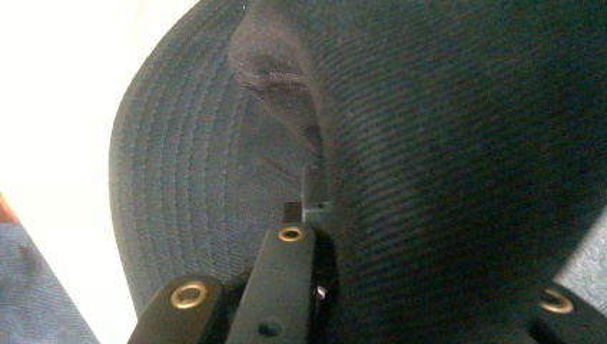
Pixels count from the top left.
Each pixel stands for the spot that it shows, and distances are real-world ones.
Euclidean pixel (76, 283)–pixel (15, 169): 12.8cm.
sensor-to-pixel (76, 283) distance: 30.0cm.
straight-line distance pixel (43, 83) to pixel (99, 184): 12.0cm.
